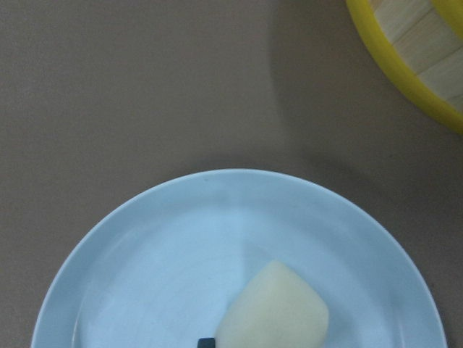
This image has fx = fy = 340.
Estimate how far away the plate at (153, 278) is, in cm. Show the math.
Real size: about 15.0 cm
Opposite edges: (67, 258), (409, 258)
Size in pixels = 409 - 67 = 342 px
Distance from the camera = focal length * real size / size in pixels = 340 * 15.0 / 342 = 14.9 cm
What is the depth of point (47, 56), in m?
0.174
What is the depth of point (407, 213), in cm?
17.0
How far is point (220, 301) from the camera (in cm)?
16.4
